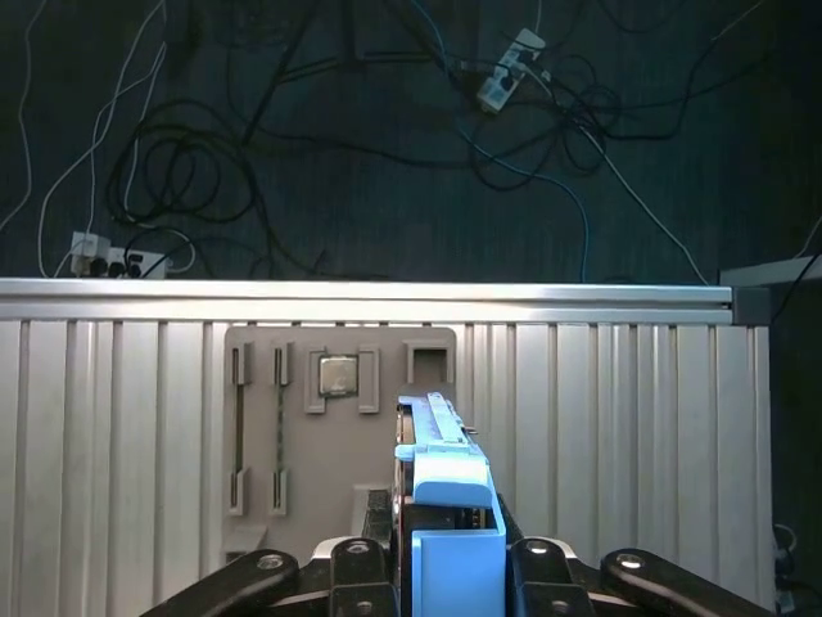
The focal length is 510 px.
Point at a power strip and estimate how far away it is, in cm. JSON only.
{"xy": [497, 89], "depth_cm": 133.3}
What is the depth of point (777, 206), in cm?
137.3
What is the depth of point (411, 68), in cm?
132.7
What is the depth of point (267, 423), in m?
0.450
